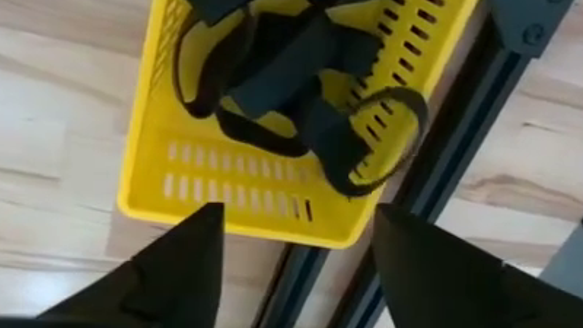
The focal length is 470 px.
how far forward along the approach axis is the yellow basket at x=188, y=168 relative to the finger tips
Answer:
around 12.1 centimetres
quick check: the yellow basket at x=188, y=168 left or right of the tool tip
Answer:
left
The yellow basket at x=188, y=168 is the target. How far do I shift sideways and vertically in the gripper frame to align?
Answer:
left: 4.4 centimetres / down: 4.0 centimetres
